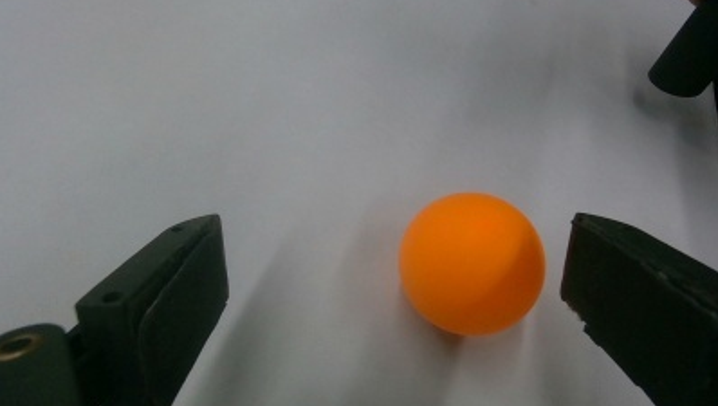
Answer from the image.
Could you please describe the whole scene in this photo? A plain orange ball rests on a pale grey-white surface, between two dark gripper jaws at the left and right. Part of a dark, rounded object shows in the top right corner. Soft shadows fall across the surface.
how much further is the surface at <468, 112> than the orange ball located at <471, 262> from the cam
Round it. 9 cm
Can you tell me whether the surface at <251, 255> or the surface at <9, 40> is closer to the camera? the surface at <251, 255>
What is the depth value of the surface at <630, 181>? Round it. 18 cm
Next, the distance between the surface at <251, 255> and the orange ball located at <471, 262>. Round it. 7 cm
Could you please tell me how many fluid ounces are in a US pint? 16 US fluid ounces
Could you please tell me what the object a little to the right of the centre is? An orange ball
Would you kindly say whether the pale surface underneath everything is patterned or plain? Plain, with soft shadows
